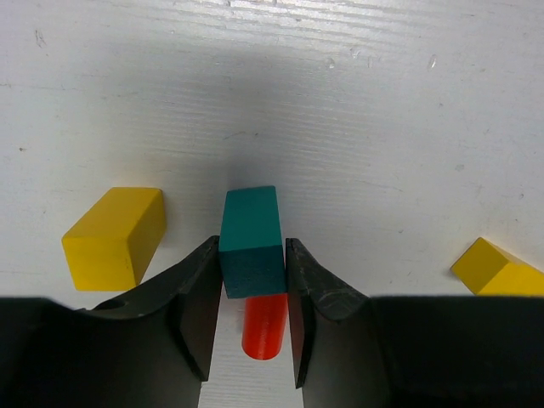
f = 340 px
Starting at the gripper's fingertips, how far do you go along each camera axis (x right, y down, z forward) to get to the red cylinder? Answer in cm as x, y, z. (0.5, 4.3, 2.9)
